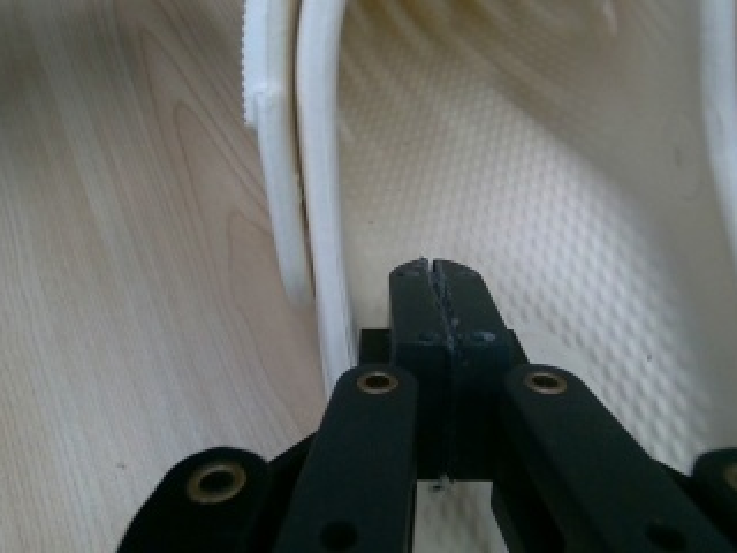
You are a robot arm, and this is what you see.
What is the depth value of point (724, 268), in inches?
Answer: I'd estimate 4.2 inches.
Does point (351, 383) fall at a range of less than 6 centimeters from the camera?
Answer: Nope.
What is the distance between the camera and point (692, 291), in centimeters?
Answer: Somewhere near 11.4 centimeters.
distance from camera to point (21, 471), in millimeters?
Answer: Looks like 160 millimeters.
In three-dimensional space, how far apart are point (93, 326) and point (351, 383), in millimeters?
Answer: Somewhere around 134 millimeters.
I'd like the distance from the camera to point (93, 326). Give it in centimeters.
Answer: Around 17.2 centimeters.
